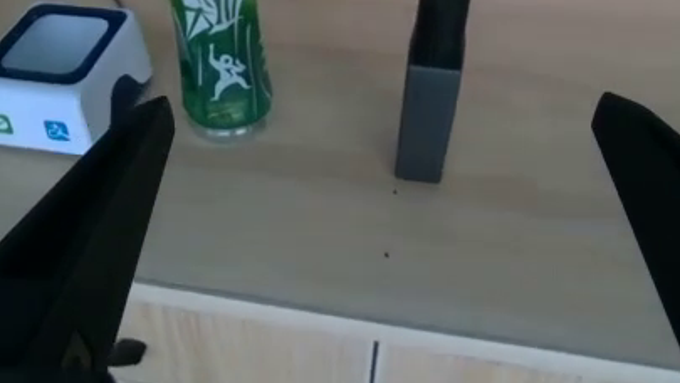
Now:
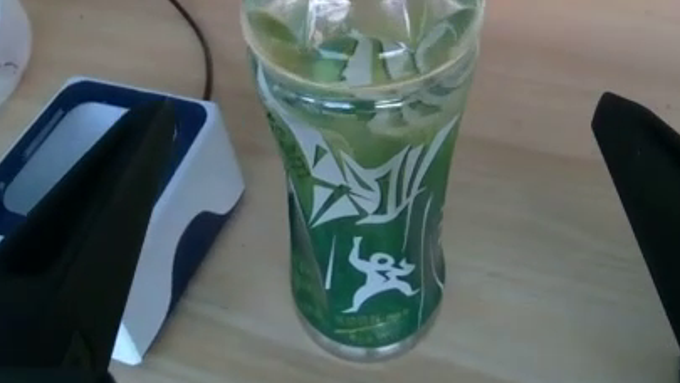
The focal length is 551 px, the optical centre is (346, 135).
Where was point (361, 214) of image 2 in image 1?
[210, 26]
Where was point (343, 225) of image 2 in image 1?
[203, 36]
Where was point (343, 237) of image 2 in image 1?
[204, 45]
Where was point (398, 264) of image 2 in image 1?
[235, 62]
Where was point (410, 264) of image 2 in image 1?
[242, 64]
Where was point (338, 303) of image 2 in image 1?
[207, 94]
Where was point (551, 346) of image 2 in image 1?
[332, 128]
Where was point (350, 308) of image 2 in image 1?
[213, 97]
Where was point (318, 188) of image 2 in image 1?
[187, 13]
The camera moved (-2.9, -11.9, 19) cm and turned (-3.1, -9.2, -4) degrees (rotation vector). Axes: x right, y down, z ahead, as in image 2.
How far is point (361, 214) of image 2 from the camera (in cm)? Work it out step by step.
Same point in image 1: (210, 26)
Lens distortion: small
With the camera's turn undone = (210, 26) rotated by (3.1, 9.2, 4) degrees = (309, -8)
Shift in y = -8 - 214 = -222 px
Pixels from centre = -8 - 135 = -143 px
Depth = (focal length * move down - pixels from centre * move ahead) / shift = (551 * (-11.9) - (-143) * 19) / (-222) = (-6556.9 - (-2717)) / (-222) = -3839.9 / (-222) = 17.3 cm
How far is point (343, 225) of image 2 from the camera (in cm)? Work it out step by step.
Same point in image 1: (203, 36)
Lens distortion: small
With the camera's turn undone = (203, 36) rotated by (3.1, 9.2, 4) degrees = (301, 1)
Shift in y = 1 - 225 = -224 px
Pixels from centre = 1 - 135 = -134 px
Depth = (focal length * move down - pixels from centre * move ahead) / shift = (551 * (-11.9) - (-134) * 19) / (-224) = (-6556.9 - (-2546)) / (-224) = -4010.9 / (-224) = 17.9 cm
